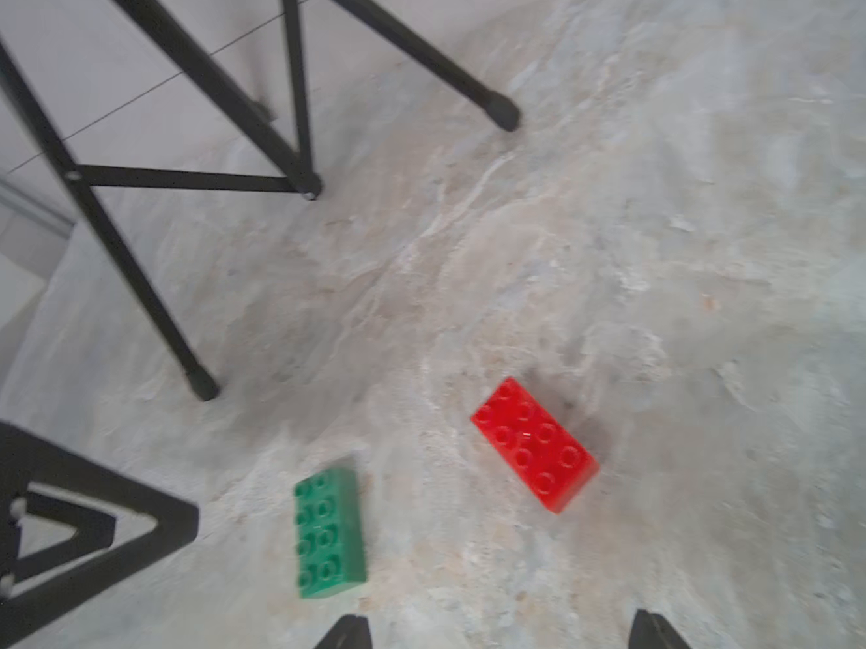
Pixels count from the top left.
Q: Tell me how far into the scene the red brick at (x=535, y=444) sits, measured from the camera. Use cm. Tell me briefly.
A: In camera coordinates, the red brick at (x=535, y=444) has a depth of 21.8 cm.
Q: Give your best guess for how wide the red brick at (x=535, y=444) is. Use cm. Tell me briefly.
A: To grasp the red brick at (x=535, y=444), the gripper must open about 3.1 cm.
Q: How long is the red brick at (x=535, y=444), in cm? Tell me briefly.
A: The object referred to as the red brick at (x=535, y=444) is roughly 6.5 cm long.
